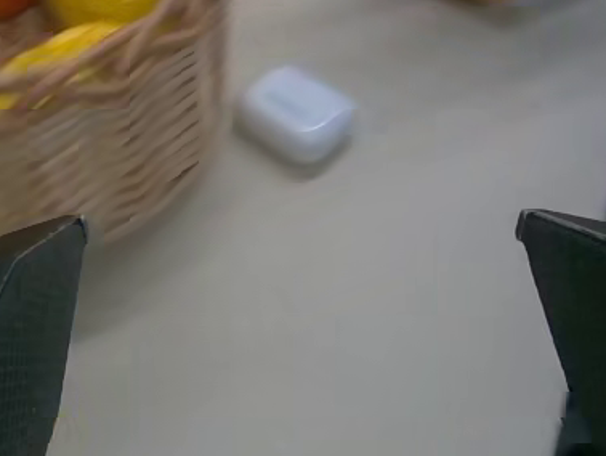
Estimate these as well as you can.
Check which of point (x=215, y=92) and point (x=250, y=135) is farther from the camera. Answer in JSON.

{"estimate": "point (x=250, y=135)"}

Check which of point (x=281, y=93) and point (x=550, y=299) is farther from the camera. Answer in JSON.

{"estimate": "point (x=281, y=93)"}

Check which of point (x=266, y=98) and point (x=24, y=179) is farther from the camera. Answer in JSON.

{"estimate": "point (x=266, y=98)"}

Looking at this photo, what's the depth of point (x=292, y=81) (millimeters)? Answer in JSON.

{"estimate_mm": 302}

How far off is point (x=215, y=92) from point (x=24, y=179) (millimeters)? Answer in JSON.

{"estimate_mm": 72}

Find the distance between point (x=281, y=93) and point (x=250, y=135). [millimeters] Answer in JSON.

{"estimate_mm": 25}

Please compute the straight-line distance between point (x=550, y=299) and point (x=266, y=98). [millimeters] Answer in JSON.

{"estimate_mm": 215}

